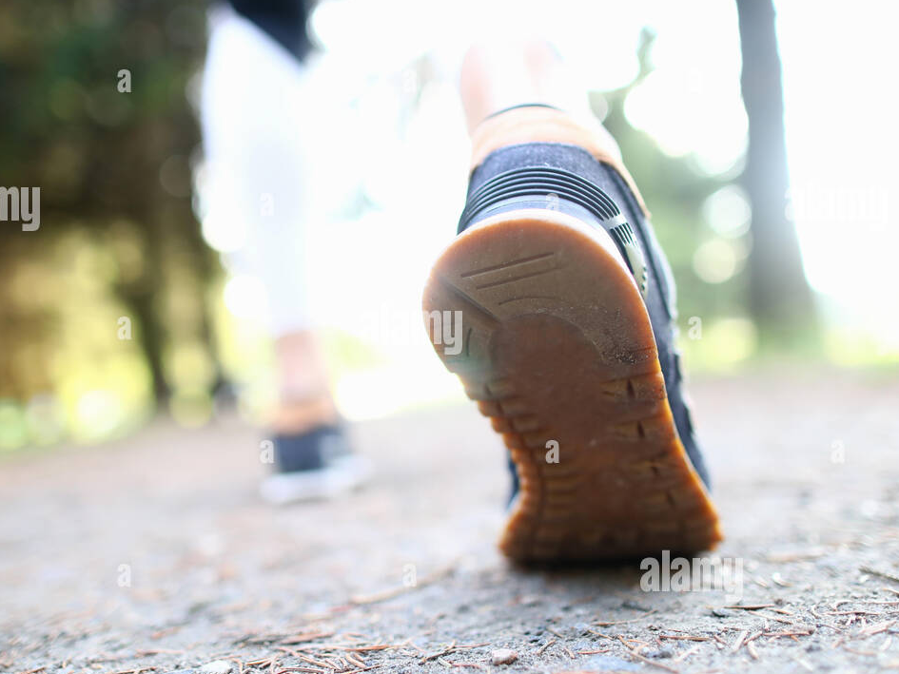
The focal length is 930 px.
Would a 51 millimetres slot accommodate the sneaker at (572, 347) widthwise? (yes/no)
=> No.
